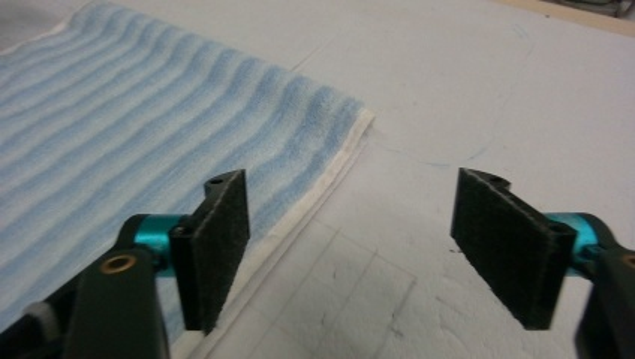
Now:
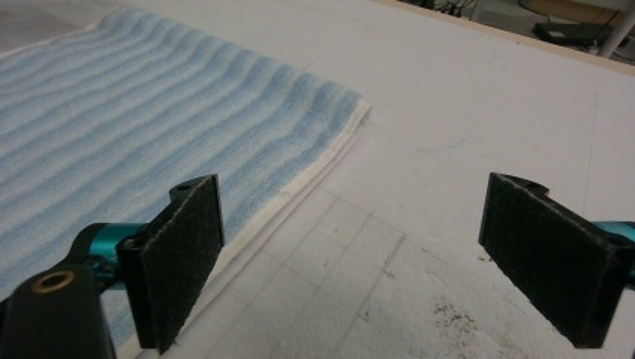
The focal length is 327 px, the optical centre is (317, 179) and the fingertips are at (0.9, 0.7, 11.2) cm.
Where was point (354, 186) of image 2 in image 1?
[355, 216]
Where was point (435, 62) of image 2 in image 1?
[449, 48]
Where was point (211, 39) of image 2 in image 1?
[191, 37]
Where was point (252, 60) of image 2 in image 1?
[236, 62]
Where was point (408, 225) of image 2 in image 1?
[419, 265]
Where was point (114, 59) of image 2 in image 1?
[84, 67]
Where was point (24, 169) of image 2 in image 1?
out of view
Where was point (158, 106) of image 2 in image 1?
[131, 126]
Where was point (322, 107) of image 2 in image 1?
[317, 119]
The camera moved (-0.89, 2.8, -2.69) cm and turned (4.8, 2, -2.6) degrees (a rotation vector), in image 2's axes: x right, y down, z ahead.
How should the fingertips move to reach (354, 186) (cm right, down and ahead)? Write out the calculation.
Same point in image 1: (355, 216)
Lens distortion: small
Corrected for the turn = (355, 216) rotated by (-4.8, -2, 2.6) degrees = (342, 245)
Parallax in y = 245 − 186 = 59 px
Pixels from centre = 245 − 179 = 66 px
Depth = (focal length × move down − pixels from centre × move ahead) / parallax = (327 × 2.8 − 66 × (-2.69)) / 59 = (915.6 − (-177.54)) / 59 = 1093.14 / 59 = 18.5 cm
Right of the camera = (x − centre x) × depth / focal length = (354 − 317) × 18.5 / 327 = 2.1 cm
Down from the camera = (y − centre y) × depth / focal length = (186 − 179) × 18.5 / 327 = 0.4 cm
From the fingertips = (right, down, depth) − fingertips = (2.1, 0.4, 18.5) − (0.9, 0.7, 11.2) = (1.2, -0.3, 7.3) cm
Between the fingers? no
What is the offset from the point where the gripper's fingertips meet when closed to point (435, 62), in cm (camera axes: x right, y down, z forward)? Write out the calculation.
Same point in image 1: (449, 48)
Lens distortion: small
Corrected for the turn = (449, 48) rotated by (-4.8, -2, 2.6) degrees = (437, 86)
Parallax in y = 86 − 62 = 24 px
Pixels from centre = 86 − 179 = -93 px
Depth = (focal length × move down − pixels from centre × move ahead) / parallax = (327 × 2.8 − (-93) × (-2.69)) / 24 = (915.6 − 250.17) / 24 = 665.43 / 24 = 27.7 cm
Right of the camera = (x − centre x) × depth / focal length = (435 − 317) × 27.7 / 327 = 10.0 cm
Down from the camera = (y − centre y) × depth / focal length = (62 − 179) × 27.7 / 327 = -9.9 cm
From the fingertips = (right, down, depth) − fingertips = (10.0, -9.9, 27.7) − (0.9, 0.7, 11.2) = (9.1, -10.6, 16.5) cm
Between the fingers? no
